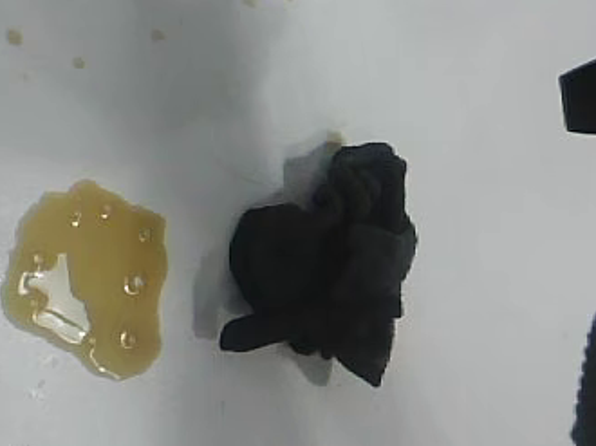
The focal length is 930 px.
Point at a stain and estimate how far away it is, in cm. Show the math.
Position in the image: (118, 262)
Opposite edges: (61, 346), (129, 205)
Apparent size = sqrt((129 - 61)^2 + (346 - 205)^2) = 157 px
Physical size ≈ 5.5 cm
Depth = focal length * physical size / apparent size = 930 * 5.5 / 157 = 32.6 cm
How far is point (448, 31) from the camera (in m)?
0.50
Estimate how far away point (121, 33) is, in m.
0.34
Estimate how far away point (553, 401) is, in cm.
53.8
